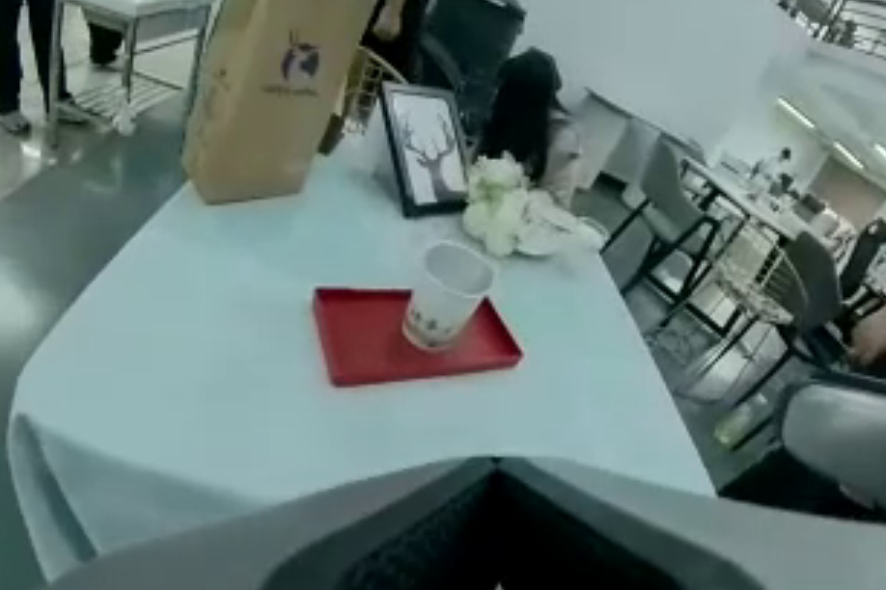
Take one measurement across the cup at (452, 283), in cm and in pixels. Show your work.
Real size ~ 10.0 cm
Edges: (432, 346), (466, 244)
Apparent size = sqrt((466 - 432)**2 + (346 - 244)**2) = 108 px
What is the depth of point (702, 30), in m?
3.131
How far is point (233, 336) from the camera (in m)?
0.321
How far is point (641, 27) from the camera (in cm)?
304.6
